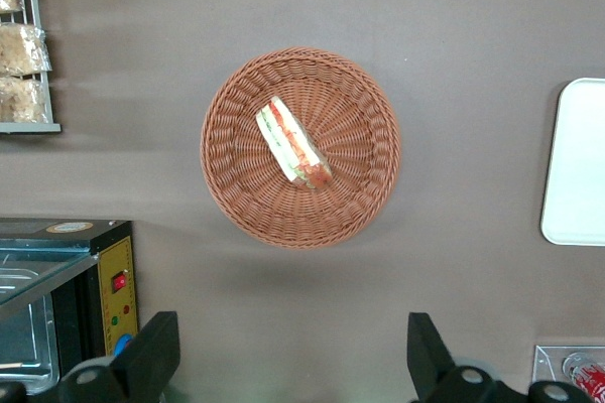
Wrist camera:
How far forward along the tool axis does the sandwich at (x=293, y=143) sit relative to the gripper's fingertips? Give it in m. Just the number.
0.369
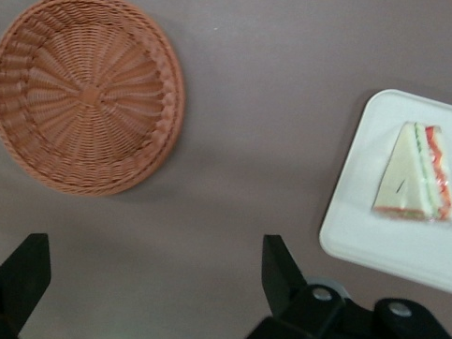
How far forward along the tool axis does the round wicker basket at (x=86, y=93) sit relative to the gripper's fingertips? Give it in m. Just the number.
0.409
